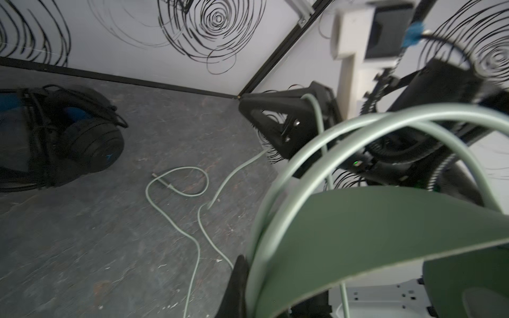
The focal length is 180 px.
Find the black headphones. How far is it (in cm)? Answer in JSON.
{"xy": [91, 142], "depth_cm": 29.8}
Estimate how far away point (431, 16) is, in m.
0.485
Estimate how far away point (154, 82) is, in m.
0.586
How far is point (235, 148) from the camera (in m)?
0.683
